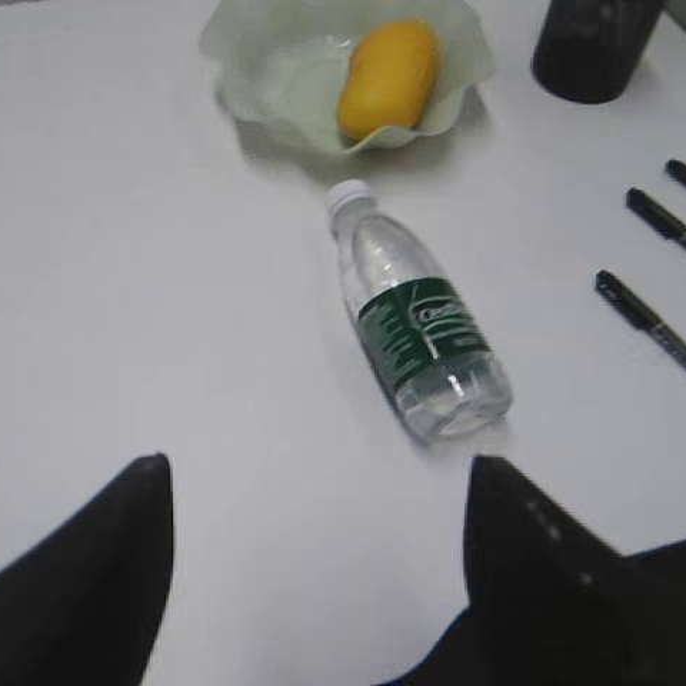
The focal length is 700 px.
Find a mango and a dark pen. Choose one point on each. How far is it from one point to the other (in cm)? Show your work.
Mango: at (392, 77), depth ≈ 49.2 cm
Dark pen: at (639, 315), depth ≈ 44.0 cm
Offset in the image plane ≈ 22.1 cm
Depth offset = 49.2 − 44.0 = 5.2 cm
Total distance = √(offset in the image plane² + depth offset²) = √(22.1² + 5.2²) = 22.7 cm
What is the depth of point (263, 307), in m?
0.443
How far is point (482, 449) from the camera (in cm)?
39.3
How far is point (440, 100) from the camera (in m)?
0.506
